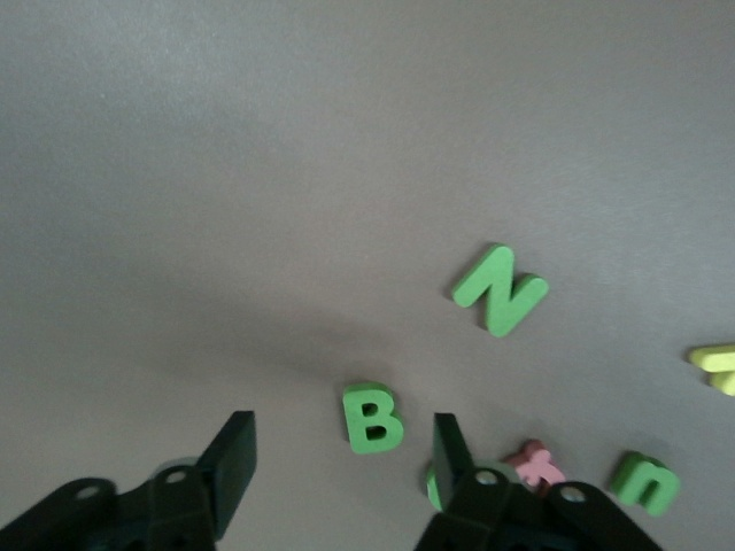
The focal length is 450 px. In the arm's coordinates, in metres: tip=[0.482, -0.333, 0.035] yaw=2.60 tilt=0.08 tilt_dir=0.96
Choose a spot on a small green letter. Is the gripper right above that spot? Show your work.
Small green letter: at (373, 421)
Where the gripper would land: (348, 405)
Offset right in the picture ~ 0.011 m
Offset up in the picture ~ -0.009 m
Picture right, in the arm's axes = (cos(yaw), sin(yaw)) = (cos(2.60), sin(2.60)) = (-0.857, 0.516)
Picture up, in the arm's axes = (-sin(yaw), cos(yaw)) = (-0.516, -0.857)
Move = offset right * picture right + offset up * picture up = 0.011 * (-0.857, 0.516) + (-0.009) * (-0.516, -0.857) = (-0.005, 0.013) m
Goal = tip + move = (0.482, -0.333) + (-0.005, 0.013) = (0.477, -0.320) m
Length of the move = sqrt((-0.005)**2 + 0.013**2) = 0.014 m
Lined up (within 0.02 m)? 0.014 < 0.02, so yes
